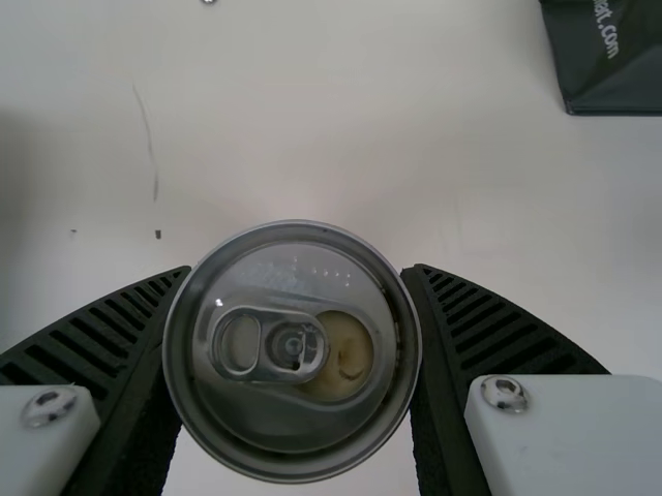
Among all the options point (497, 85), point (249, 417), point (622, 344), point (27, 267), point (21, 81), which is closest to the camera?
point (249, 417)

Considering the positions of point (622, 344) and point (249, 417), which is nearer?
point (249, 417)

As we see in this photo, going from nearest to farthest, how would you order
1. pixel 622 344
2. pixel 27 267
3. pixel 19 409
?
pixel 19 409
pixel 27 267
pixel 622 344

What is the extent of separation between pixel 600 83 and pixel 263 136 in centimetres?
28.3

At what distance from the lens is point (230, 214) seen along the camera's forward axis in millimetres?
298

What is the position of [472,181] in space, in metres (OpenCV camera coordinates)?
(0.117, -0.050, 0.334)

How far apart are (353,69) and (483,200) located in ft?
0.507

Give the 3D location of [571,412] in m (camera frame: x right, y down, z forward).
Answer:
(0.038, 0.027, 0.064)

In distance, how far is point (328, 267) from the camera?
3.79 inches

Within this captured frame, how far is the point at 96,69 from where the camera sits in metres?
0.305

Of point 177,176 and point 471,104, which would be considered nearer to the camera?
point 177,176

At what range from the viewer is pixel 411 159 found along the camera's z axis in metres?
0.329

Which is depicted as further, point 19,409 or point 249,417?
point 249,417

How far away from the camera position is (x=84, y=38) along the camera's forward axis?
1.012ft

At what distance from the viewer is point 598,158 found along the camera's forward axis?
14.11 inches

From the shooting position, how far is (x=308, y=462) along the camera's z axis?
0.286 feet

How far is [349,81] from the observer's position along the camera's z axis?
336 mm

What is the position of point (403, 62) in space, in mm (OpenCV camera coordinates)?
(63, -155, 348)

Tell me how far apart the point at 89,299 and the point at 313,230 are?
23.9 cm

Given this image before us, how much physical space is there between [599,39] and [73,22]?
0.424m

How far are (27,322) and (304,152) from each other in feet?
0.736

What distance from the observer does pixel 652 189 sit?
0.360 metres
